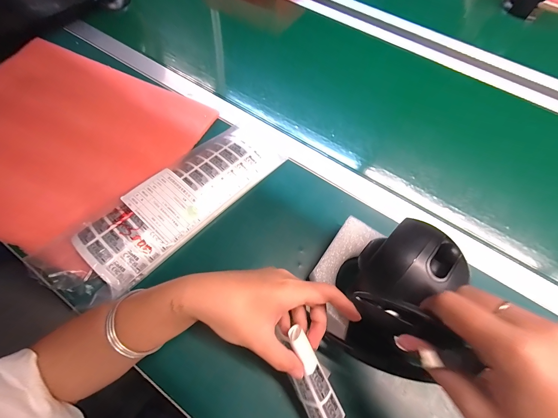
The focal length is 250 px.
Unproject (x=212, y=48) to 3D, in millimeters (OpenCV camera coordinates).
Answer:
(-271, -656, 1033)

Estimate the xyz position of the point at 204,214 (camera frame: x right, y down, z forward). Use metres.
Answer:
(-0.105, 0.007, 0.356)

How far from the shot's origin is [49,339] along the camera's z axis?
0.804 feet

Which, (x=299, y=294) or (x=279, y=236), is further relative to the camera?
(x=279, y=236)

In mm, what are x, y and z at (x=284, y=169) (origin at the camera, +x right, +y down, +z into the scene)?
(8, -64, 409)

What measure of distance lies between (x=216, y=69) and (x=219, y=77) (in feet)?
0.13

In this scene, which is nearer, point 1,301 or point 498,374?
point 498,374

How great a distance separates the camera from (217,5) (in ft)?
2.84

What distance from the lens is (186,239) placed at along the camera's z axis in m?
0.35

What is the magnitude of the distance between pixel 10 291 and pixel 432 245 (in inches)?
66.22

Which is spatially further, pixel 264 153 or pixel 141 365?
pixel 264 153

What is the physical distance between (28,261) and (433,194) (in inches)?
22.14

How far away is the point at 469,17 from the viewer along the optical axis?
93.1 centimetres

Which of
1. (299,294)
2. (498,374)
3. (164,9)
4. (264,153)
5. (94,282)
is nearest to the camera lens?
(498,374)

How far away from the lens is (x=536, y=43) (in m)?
0.90

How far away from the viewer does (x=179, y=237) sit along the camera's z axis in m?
0.34

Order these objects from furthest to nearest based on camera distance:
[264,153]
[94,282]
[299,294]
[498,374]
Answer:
[264,153] → [94,282] → [299,294] → [498,374]

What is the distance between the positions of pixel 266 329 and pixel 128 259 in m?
0.21

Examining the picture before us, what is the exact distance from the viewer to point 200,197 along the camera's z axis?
1.176 feet

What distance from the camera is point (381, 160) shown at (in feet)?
1.45

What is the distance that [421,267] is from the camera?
208 millimetres

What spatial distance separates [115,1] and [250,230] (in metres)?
0.69

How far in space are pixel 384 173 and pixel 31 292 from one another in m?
1.66
